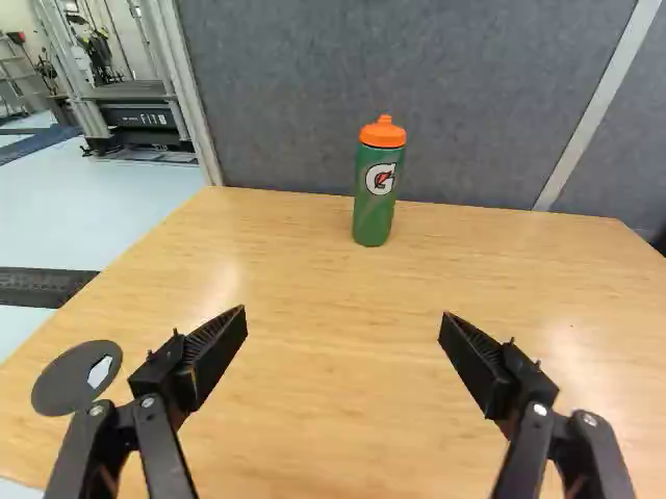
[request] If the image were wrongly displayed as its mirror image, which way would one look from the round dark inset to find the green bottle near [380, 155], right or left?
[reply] left
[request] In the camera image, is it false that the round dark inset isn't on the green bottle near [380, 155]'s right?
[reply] no
